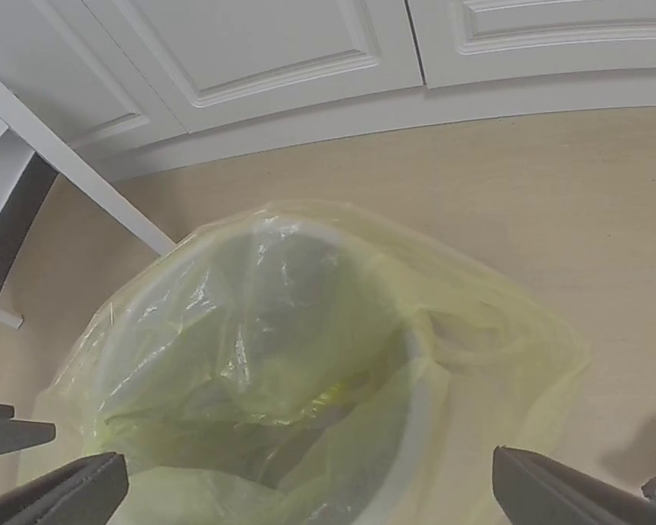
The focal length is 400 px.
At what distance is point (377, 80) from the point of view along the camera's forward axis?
52.3cm

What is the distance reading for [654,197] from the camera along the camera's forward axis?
42.1 centimetres

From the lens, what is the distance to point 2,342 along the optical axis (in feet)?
2.303

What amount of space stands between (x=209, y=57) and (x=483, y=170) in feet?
1.355

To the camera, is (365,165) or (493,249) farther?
(365,165)

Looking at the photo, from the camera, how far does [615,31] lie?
387 mm

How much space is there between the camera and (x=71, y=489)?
6.2cm

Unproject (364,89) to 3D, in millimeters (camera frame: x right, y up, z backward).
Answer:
(54, 244, -539)

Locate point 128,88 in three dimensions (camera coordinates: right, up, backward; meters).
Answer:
(-0.318, 0.282, -0.566)

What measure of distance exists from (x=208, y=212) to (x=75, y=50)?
344 mm

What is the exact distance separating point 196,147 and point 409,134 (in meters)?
0.379

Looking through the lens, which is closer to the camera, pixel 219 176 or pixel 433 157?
pixel 433 157

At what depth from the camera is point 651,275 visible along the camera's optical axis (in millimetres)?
382

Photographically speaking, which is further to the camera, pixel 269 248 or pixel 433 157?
pixel 433 157

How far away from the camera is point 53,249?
31.13 inches

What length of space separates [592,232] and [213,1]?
54.2 centimetres

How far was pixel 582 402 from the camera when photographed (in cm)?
35.1

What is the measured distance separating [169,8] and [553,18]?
0.477 metres

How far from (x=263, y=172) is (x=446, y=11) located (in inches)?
15.08

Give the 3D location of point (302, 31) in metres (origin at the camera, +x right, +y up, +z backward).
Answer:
(-0.030, 0.295, -0.467)

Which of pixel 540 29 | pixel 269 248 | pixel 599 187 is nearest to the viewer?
pixel 269 248

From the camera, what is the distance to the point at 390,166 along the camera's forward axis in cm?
58.1

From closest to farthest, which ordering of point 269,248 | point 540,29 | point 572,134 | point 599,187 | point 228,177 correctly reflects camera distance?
1. point 269,248
2. point 540,29
3. point 599,187
4. point 572,134
5. point 228,177
